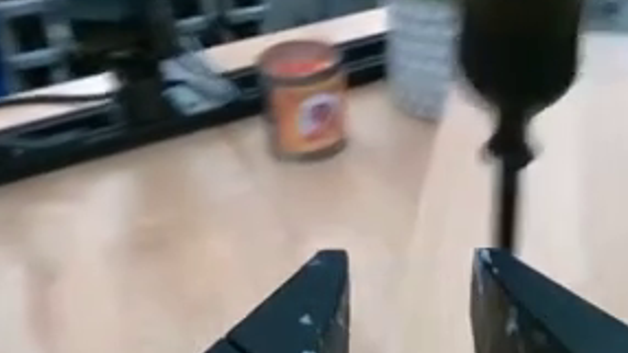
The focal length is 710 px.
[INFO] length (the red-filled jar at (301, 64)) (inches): 4.4
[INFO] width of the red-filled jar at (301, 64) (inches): 2.8
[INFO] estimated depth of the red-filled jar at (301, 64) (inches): 24.7
